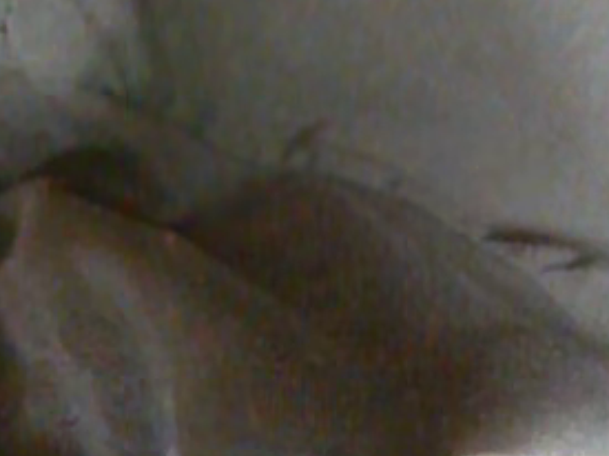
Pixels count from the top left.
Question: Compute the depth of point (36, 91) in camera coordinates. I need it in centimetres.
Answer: 18.7 centimetres.

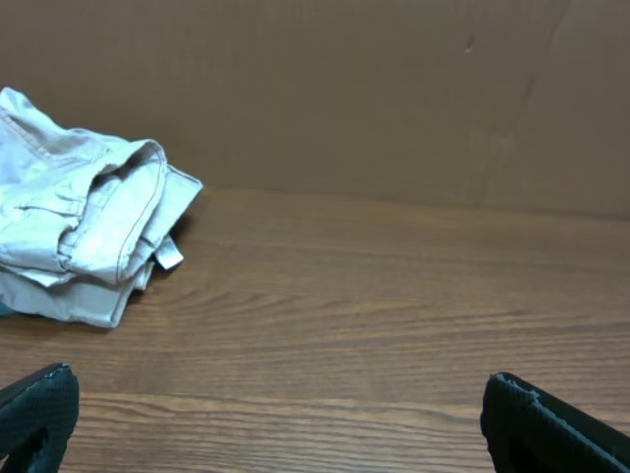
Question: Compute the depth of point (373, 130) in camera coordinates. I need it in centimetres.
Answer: 58.7 centimetres.

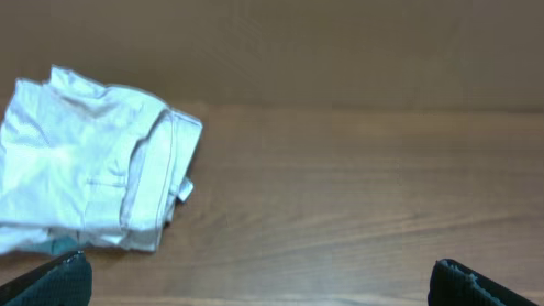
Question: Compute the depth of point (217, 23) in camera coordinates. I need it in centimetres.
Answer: 55.5 centimetres.

